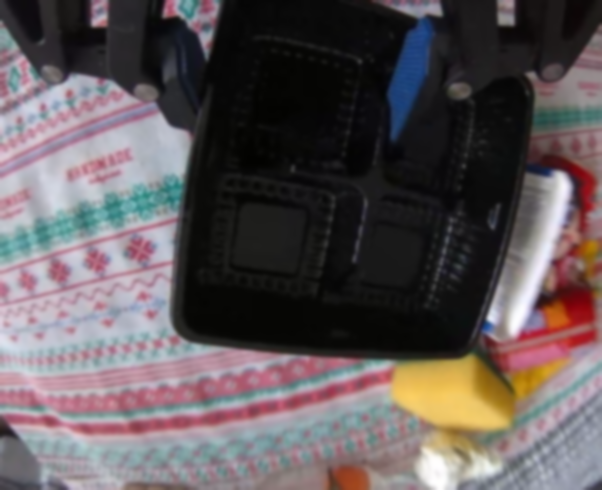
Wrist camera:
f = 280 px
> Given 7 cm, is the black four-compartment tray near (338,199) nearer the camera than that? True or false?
false
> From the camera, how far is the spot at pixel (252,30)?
10.0 cm
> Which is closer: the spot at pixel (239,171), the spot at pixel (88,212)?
the spot at pixel (239,171)
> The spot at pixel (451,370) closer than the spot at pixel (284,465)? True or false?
true
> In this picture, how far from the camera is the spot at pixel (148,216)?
13.9 cm
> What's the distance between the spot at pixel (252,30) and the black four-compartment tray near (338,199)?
7.8 cm
